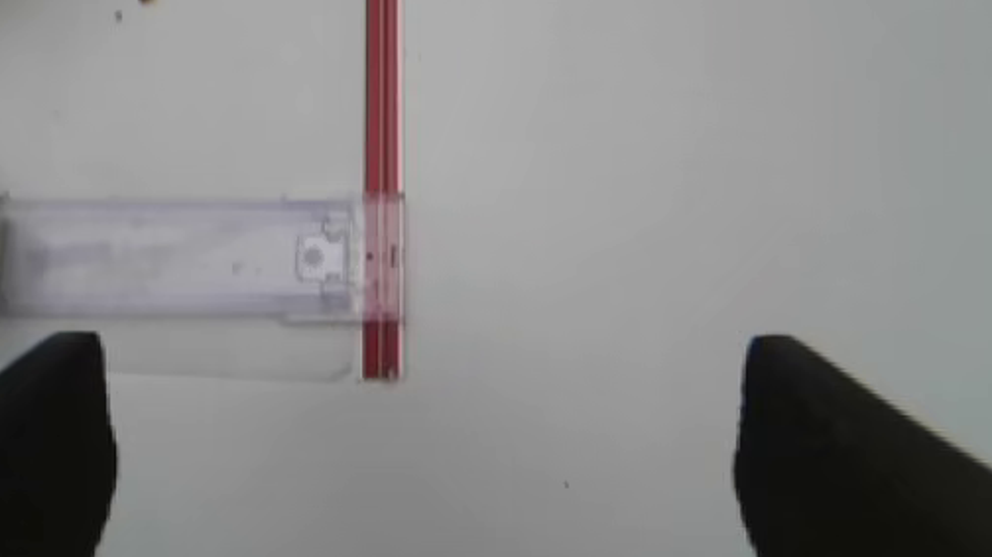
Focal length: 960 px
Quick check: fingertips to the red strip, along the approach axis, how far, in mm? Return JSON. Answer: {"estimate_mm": 141}
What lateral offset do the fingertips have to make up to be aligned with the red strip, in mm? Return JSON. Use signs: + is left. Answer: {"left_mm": 11}
